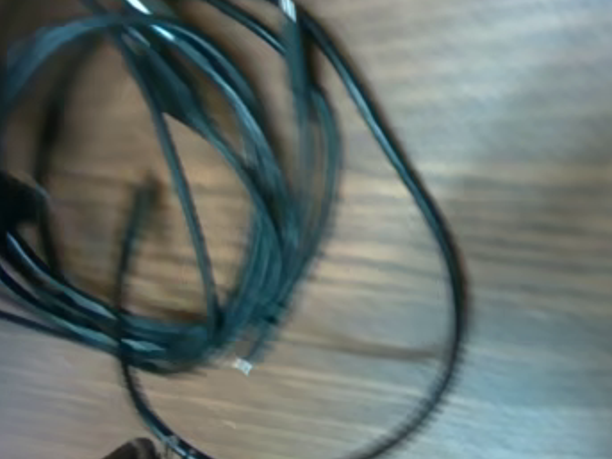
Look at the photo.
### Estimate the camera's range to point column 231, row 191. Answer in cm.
24 centimetres

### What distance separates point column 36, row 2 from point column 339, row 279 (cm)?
17 centimetres

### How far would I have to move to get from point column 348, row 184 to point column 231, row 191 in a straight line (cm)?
5 centimetres

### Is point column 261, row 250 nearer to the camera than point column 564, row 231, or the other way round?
Point column 564, row 231

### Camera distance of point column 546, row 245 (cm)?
19 centimetres

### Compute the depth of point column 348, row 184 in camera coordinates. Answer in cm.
22 centimetres

